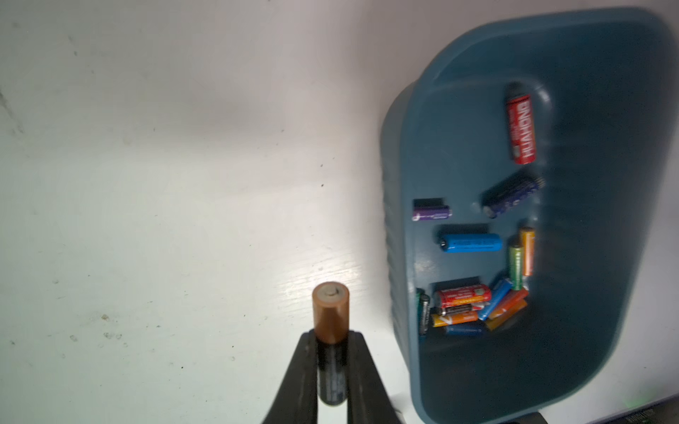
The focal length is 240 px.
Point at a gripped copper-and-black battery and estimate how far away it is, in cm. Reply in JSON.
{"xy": [331, 309], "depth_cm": 8.2}
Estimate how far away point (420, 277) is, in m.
0.21
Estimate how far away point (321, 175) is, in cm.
17.1
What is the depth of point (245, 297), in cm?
18.7
